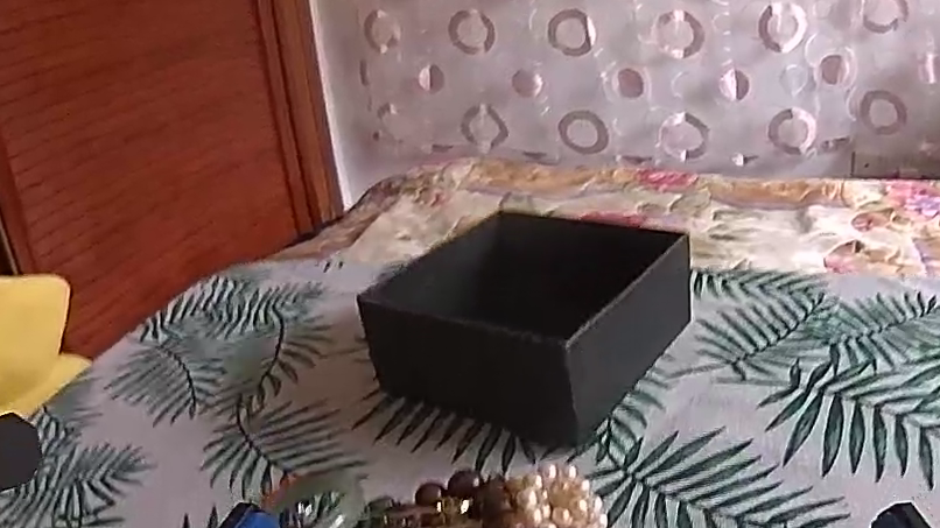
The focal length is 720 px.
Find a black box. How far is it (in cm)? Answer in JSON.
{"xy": [517, 291], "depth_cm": 44.2}
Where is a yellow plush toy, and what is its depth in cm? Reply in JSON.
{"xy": [18, 365], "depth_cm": 57.0}
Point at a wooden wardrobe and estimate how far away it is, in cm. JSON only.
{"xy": [76, 23], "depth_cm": 82.7}
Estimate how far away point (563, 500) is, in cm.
26.2
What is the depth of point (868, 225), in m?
1.236
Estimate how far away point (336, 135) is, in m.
2.430
